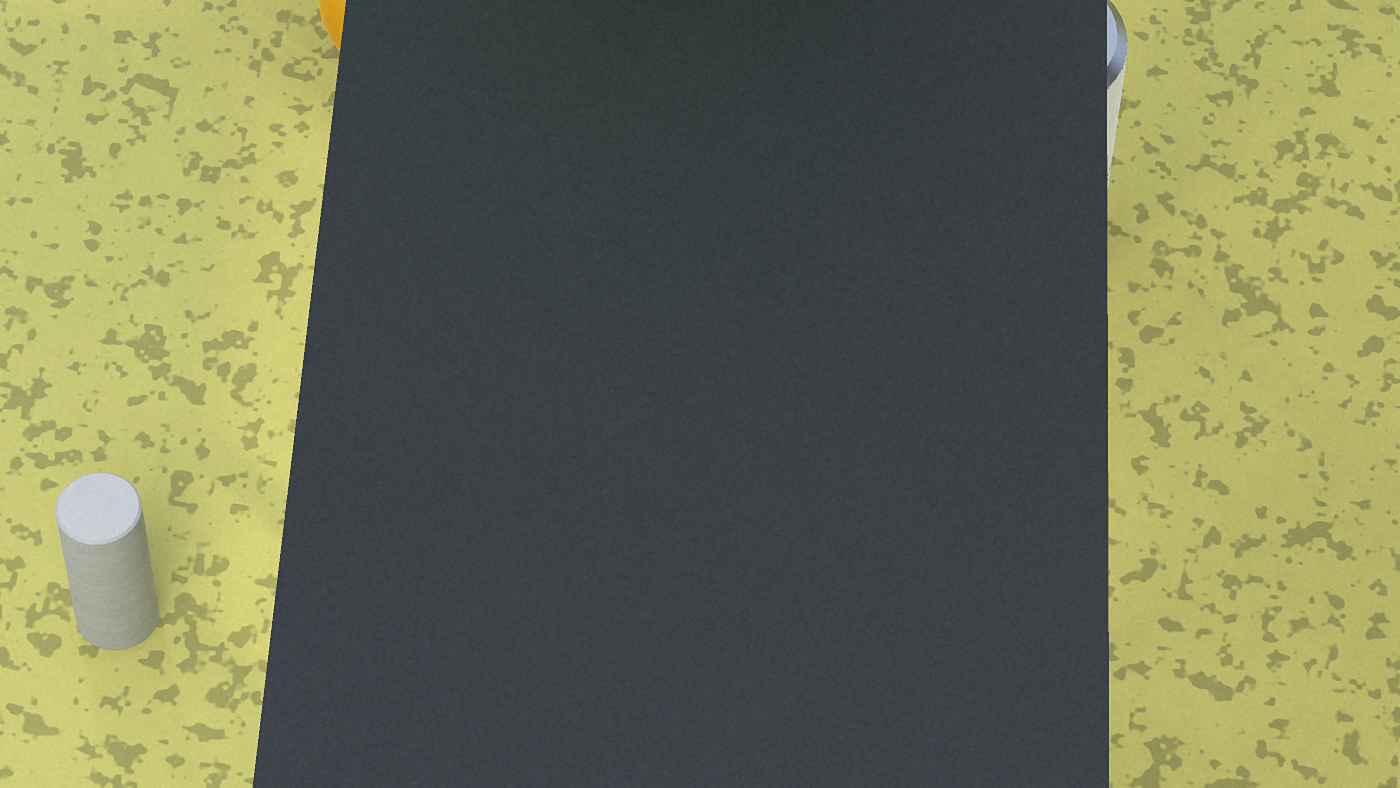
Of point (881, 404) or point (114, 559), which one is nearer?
point (881, 404)

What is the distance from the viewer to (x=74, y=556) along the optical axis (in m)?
1.546

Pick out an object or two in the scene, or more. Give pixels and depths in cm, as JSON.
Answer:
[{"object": "cylinder", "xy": [107, 560], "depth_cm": 154.3}]

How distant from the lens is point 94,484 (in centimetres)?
154.7

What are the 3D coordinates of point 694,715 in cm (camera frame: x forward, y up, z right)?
(91.3, -6.5, -0.1)

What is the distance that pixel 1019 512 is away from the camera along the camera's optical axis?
94.1 centimetres

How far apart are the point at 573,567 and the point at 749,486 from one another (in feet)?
0.136

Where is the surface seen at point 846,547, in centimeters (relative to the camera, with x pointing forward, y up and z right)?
(93.6, -3.2, 3.0)

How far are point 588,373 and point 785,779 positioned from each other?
4.17 inches

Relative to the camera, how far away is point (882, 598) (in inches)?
36.58

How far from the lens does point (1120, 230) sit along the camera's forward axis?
170.1 cm

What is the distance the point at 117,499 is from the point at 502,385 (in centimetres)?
60.8

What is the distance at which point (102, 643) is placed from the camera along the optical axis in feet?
5.212

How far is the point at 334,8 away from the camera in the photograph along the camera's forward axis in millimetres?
1702

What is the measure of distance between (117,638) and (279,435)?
0.345 feet

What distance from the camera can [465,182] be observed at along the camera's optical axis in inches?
38.89

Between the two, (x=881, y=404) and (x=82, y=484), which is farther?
(x=82, y=484)

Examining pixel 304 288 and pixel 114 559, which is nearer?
pixel 114 559
